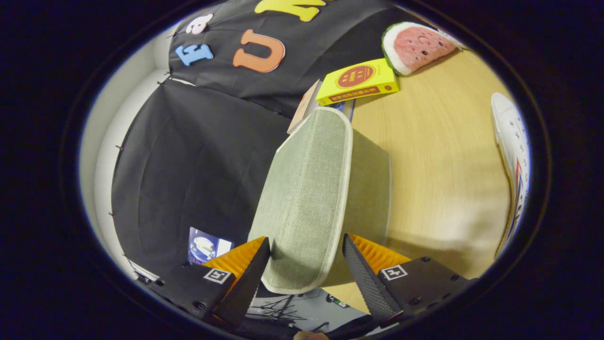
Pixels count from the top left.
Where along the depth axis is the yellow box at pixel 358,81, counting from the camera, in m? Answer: 0.331 m
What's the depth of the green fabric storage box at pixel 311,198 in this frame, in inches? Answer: 5.3 in
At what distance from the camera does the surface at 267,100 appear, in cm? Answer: 90.2 cm
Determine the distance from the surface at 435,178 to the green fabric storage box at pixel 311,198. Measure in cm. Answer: 19.6 cm
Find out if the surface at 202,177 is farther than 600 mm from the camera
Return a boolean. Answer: true
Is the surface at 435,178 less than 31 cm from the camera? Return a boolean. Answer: true
